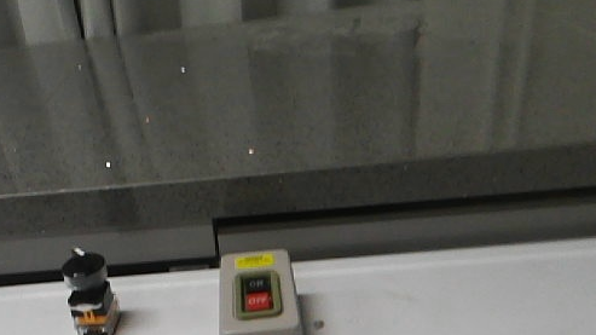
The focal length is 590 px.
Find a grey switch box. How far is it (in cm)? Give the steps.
Location: (260, 321)
Edge pixels: (220, 318), (298, 314)
Span in the image = √((298 - 220)² + (318 - 314)²) = 78 px
Real span ≈ 5.5 cm
Depth = focal length · real span / span in the image = 590 · 5.5 / 78 = 41.6 cm
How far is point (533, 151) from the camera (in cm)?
49.4
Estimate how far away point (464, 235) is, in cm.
55.5
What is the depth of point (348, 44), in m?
0.85
